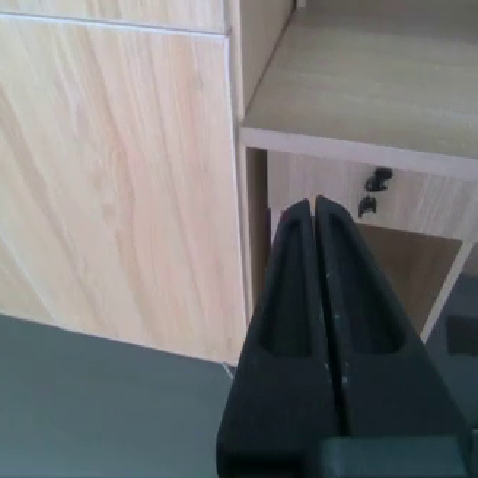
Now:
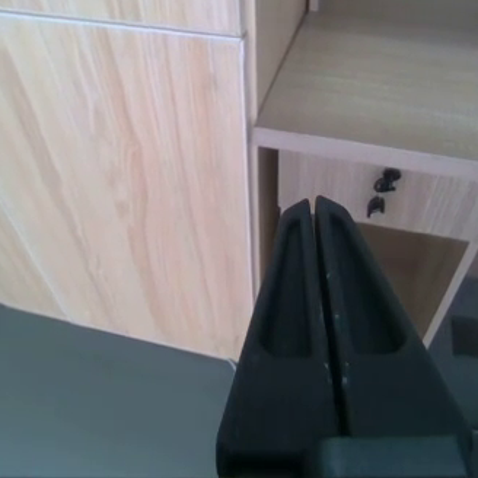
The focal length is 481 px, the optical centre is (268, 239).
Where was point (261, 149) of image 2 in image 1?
[249, 149]
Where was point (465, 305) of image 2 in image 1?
[460, 303]
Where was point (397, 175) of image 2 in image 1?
[388, 174]
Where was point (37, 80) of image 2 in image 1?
[16, 81]
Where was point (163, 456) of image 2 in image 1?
[157, 463]
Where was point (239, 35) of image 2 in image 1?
[224, 32]
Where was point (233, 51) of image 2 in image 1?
[218, 49]
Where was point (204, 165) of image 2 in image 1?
[191, 166]
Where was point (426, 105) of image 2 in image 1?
[417, 102]
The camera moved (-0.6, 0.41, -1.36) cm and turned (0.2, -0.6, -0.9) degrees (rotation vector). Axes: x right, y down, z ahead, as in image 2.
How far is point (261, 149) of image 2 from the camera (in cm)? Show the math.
In image 1: (249, 149)
Lens distortion: small
Corrected for the turn = (249, 149) rotated by (-0.2, 0.6, 0.9) degrees = (255, 151)
Parallax in x = 255 − 261 = -6 px, too small to triangulate
Depth by eye ≈ 57.3 cm
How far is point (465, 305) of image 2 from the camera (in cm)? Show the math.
In image 1: (460, 303)
Lens distortion: small
Corrected for the turn = (460, 303) rotated by (-0.2, 0.6, 0.9) degrees = (465, 308)
Parallax in y = 308 − 305 = 3 px, too small to triangulate
Depth by eye ≈ 111.2 cm
